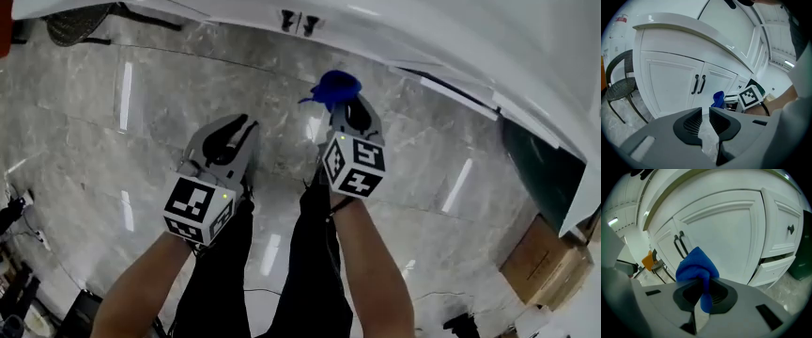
Please give distance of the white cabinet doors seen at [726, 231] from the bunched blue cloth seen at [697, 266]. -> About 12.3 cm apart.
Which is the far one, the surface at [746, 274] or the surface at [679, 225]? -> Farther: the surface at [746, 274]
Please compute the straight-line distance between the surface at [730, 220] and the surface at [734, 222]. -> Around 1.3 cm, point to point.
Relative to the camera, is the surface at [706, 217] nearer than the bunched blue cloth seen at [697, 266]? -> no
Say how much deeper the surface at [727, 256] sits than the surface at [730, 220]. -> About 6.5 cm further away.
Along the viewing direction, how far away is the white cabinet doors seen at [726, 231]? -> Approximately 13.2 cm.
Distance of the surface at [734, 222] from the lens? -> Close to 11.2 cm.
